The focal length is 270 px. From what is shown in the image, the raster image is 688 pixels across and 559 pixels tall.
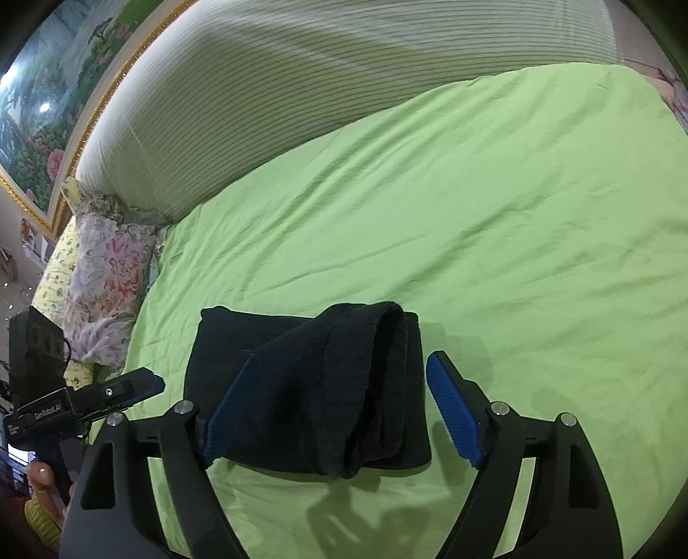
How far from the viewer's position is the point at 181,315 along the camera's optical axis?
14.65 inches

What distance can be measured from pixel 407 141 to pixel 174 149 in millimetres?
404

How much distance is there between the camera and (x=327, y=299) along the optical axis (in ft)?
0.89

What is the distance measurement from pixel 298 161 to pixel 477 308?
0.33 m

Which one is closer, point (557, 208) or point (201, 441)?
point (201, 441)

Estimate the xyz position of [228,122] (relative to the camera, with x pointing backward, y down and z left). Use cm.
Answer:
(-34.4, -26.6, 18.5)

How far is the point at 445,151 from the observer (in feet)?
0.89

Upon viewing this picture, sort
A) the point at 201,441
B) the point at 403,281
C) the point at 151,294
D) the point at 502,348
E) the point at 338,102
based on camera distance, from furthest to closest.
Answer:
1. the point at 151,294
2. the point at 338,102
3. the point at 403,281
4. the point at 502,348
5. the point at 201,441

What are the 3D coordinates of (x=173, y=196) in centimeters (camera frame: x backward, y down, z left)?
(-46.4, -19.1, 36.2)

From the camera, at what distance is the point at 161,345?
354 mm

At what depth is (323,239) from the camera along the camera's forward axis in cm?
30.8

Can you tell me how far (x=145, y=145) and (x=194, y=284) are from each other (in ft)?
0.97

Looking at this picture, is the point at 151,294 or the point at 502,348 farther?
the point at 151,294

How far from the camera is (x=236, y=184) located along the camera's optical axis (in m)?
0.43

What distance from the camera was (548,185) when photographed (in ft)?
0.61

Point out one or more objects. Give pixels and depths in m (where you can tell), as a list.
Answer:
- gold-framed painting (51, 106)
- pants (300, 386)
- floral pillow (108, 275)
- striped white headboard cushion (300, 85): 0.305 m

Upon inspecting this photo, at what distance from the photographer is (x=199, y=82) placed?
269mm

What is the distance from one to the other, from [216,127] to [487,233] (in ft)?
1.40
